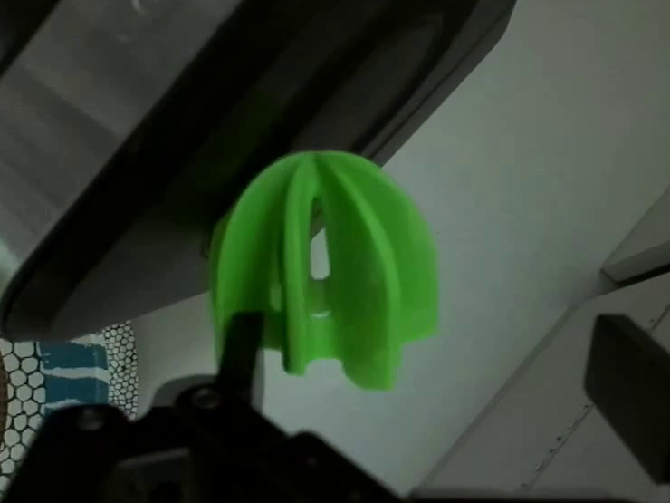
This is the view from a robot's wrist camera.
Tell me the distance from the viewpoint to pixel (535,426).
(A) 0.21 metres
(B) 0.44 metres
(B)

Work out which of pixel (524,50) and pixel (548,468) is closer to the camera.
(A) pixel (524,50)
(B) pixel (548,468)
(B)

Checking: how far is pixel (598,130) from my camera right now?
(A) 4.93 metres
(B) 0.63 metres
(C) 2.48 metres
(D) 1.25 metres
(B)

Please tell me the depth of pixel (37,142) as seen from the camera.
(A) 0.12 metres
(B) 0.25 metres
(A)

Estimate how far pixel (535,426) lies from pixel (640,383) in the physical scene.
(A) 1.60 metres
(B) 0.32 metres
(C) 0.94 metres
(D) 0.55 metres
(B)

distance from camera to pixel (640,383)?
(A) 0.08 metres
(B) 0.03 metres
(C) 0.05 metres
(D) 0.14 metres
(D)

